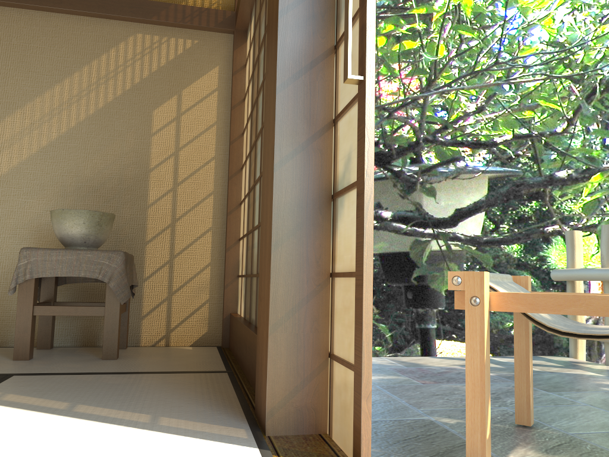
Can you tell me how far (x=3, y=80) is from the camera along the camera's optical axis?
3.47 metres

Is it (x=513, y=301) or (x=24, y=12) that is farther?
(x=24, y=12)

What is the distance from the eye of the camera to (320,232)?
5.42 feet

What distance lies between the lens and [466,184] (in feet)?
24.9

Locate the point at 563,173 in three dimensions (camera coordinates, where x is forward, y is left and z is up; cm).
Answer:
(683, -335, 71)

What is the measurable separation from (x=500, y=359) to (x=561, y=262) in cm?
333

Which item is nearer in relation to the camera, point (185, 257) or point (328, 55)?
point (328, 55)

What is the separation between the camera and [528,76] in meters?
7.23

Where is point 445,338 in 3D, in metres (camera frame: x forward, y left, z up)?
(7.54, -2.01, -1.58)

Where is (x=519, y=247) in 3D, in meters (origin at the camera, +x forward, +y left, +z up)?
(7.09, -2.89, -0.25)

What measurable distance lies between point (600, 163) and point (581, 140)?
0.39 metres

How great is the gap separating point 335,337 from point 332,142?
61cm

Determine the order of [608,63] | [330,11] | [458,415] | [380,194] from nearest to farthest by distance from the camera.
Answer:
[330,11] < [458,415] < [608,63] < [380,194]

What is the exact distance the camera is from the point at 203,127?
3.73m

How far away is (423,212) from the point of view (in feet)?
25.9

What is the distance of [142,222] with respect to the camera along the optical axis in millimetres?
3581

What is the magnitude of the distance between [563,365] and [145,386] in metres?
2.99

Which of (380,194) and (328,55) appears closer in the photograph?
(328,55)

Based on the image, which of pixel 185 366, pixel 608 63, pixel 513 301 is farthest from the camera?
pixel 608 63

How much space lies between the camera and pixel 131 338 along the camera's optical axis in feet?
11.5

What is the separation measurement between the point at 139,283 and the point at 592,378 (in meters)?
2.96

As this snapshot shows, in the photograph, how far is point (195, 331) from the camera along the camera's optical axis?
3.59 meters

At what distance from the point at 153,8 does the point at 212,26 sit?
42 centimetres
